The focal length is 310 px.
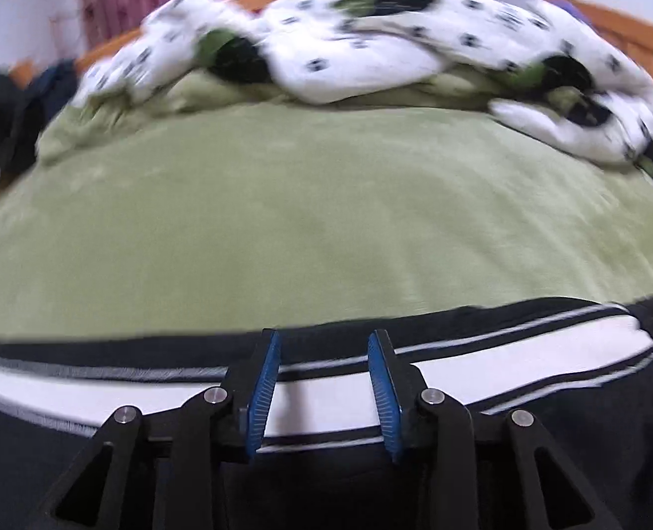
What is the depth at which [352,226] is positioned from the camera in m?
0.254

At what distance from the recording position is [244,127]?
0.432m

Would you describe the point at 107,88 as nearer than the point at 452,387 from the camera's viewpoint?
No

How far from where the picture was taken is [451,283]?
0.202 m

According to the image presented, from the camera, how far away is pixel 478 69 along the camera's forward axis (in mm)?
393

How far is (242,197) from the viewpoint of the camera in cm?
29.8

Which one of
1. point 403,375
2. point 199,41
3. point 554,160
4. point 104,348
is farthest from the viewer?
point 199,41

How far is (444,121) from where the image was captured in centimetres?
40.8

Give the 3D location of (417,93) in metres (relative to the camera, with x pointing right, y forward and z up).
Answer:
(0.154, 0.445, 0.290)

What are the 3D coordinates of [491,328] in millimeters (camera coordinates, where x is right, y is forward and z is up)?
(82, 135, -32)

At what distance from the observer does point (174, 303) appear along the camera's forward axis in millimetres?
210

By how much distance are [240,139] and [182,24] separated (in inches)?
14.67

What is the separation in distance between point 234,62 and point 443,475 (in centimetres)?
61.2

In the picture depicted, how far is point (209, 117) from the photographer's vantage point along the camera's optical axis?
493mm

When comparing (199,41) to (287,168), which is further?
(199,41)

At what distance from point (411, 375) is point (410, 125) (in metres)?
0.401

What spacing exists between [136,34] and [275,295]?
980 mm
